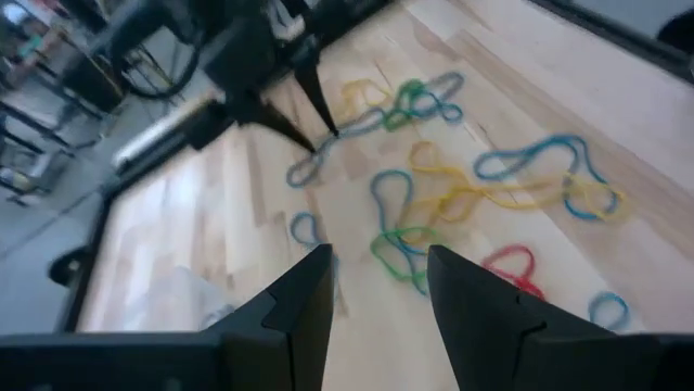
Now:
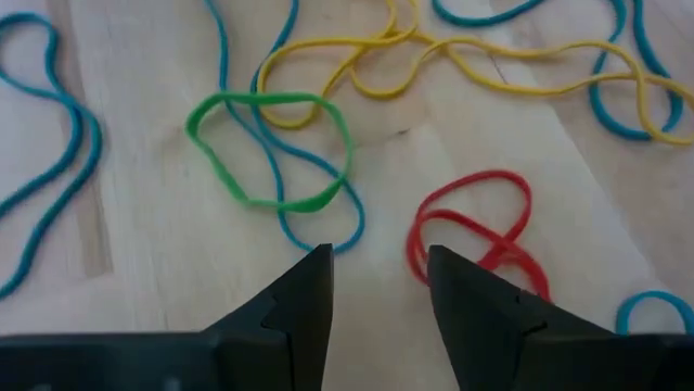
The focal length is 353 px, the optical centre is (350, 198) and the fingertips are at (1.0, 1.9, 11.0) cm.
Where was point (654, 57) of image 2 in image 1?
[598, 174]
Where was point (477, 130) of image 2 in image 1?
[503, 228]
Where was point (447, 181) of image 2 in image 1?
[489, 254]
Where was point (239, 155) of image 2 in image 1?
[393, 258]
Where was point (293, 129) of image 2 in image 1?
[414, 243]
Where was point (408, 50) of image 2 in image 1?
[464, 197]
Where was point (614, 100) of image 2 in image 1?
[577, 200]
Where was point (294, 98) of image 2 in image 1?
[413, 229]
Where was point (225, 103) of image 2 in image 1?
[384, 236]
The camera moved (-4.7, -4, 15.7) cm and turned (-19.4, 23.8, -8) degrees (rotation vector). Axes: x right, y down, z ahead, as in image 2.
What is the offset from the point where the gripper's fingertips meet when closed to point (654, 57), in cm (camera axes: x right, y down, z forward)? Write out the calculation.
Same point in image 1: (598, 174)
Lens distortion: small
With the camera's turn undone = (598, 174) rotated by (19.4, -23.8, 8) degrees = (437, 83)
Shift in x = 437 - 654 = -217 px
Pixels from centre = 437 - 350 = 87 px
Depth = (focal length · move right - pixels from centre · move ahead) / shift = (353 · (-4.7) - 87 · 15.7) / (-217) = (-1659.1 - 1365.9) / (-217) = -3025 / (-217) = 13.9 cm
Right of the camera ≈ 12.2 cm
Down from the camera ≈ -5.7 cm
From the fingertips = (right, down, depth) - fingertips = (12.2, -5.7, 13.9) - (1.0, 1.9, 11.0) = (11.2, -7.6, 2.9) cm
Between the fingers? no
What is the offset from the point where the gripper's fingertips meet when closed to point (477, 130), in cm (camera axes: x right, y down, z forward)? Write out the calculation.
Same point in image 1: (503, 228)
Lens distortion: small
With the camera's turn undone = (503, 228) rotated by (19.4, -23.8, 8) degrees = (351, 118)
Shift in x = 351 - 477 = -126 px
Pixels from centre = 351 - 350 = 1 px
Depth = (focal length · move right - pixels from centre · move ahead) / shift = (353 · (-4.7) - 1 · 15.7) / (-126) = (-1659.1 - 15.7) / (-126) = -1674.8 / (-126) = 13.3 cm
Right of the camera = (x - centre x) · depth / focal length = (477 - 350) · 13.3 / 353 = 4.8 cm
Down from the camera = (y - centre y) · depth / focal length = (130 - 198) · 13.3 / 353 = -2.6 cm
From the fingertips = (right, down, depth) - fingertips = (4.8, -2.6, 13.3) - (1.0, 1.9, 11.0) = (3.8, -4.5, 2.3) cm
Between the fingers? no
